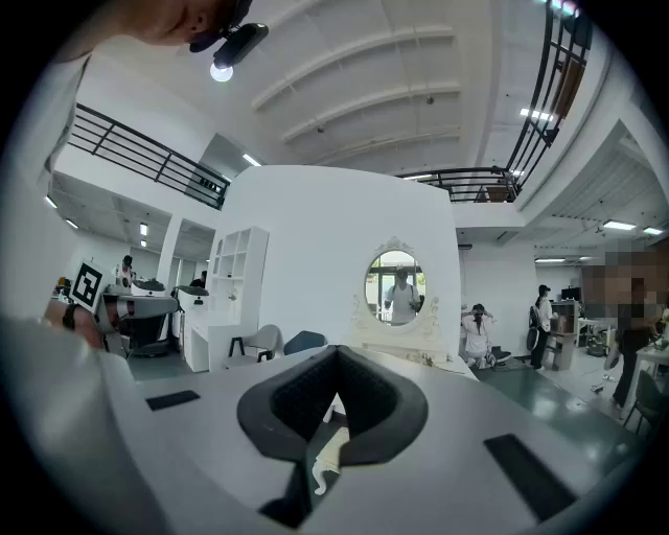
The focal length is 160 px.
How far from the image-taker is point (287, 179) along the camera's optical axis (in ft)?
6.598

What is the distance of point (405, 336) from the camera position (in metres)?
1.023

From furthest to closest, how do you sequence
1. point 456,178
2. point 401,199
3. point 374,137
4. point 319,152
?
1. point 319,152
2. point 374,137
3. point 456,178
4. point 401,199

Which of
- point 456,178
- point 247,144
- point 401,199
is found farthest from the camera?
point 247,144

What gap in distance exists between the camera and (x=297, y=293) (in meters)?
1.536

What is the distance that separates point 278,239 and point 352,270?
1040 millimetres

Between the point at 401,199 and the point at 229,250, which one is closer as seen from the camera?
the point at 401,199

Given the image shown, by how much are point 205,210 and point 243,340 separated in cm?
292.8

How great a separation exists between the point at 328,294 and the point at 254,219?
1.711 m

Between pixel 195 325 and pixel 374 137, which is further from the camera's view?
pixel 374 137

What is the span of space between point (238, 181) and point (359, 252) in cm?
331.7

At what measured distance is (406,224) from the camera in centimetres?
118.6

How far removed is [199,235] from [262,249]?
319.3 centimetres

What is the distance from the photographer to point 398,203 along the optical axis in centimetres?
124.9

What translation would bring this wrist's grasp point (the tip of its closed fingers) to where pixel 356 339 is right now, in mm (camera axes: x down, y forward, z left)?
(469, 996, -151)

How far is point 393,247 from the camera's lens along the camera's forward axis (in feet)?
3.866

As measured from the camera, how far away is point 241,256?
1734 mm

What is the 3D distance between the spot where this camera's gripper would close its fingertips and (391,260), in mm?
1169

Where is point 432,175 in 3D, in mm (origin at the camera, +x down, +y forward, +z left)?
(-2083, 2907, -2111)

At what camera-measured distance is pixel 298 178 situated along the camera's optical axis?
1.910 meters

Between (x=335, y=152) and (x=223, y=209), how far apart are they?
424.2 centimetres

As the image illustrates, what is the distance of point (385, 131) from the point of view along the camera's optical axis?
3961 mm

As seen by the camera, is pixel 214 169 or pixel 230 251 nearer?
pixel 230 251

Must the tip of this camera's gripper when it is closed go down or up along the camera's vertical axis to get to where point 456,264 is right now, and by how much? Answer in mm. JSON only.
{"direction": "up", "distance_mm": 78}

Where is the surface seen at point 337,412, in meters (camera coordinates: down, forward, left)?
(1.275, 1.112, 0.002)

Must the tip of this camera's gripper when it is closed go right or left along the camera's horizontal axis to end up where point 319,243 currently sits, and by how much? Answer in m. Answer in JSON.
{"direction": "left", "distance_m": 0.169}

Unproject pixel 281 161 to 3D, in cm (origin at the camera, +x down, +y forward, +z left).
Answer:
(-381.3, 482.3, 197.9)
